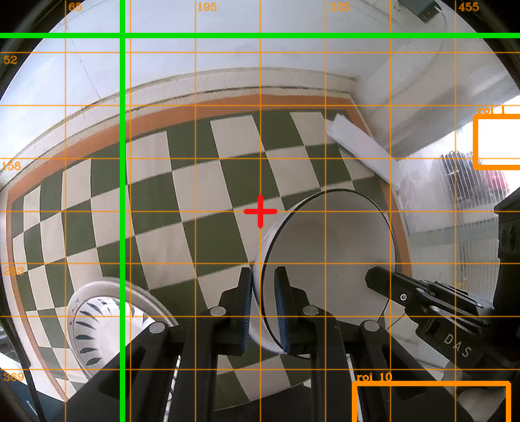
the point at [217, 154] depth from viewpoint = 11.6 inches
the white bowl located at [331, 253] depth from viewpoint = 5.8 inches
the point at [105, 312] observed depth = 7.5 inches
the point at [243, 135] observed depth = 12.3 inches
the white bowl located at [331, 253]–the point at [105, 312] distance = 11.5 inches
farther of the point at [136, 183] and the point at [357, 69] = The point at [357, 69]
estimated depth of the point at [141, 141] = 10.6 inches
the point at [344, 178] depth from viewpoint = 13.6 inches
